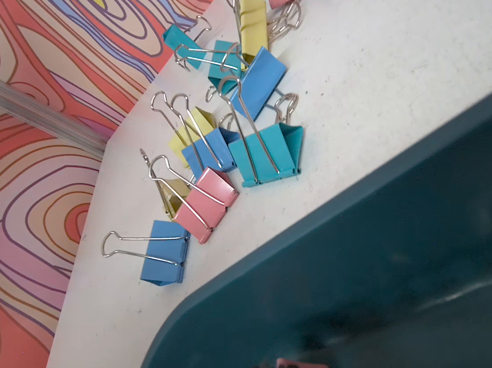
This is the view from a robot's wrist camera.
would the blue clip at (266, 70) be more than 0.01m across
Yes
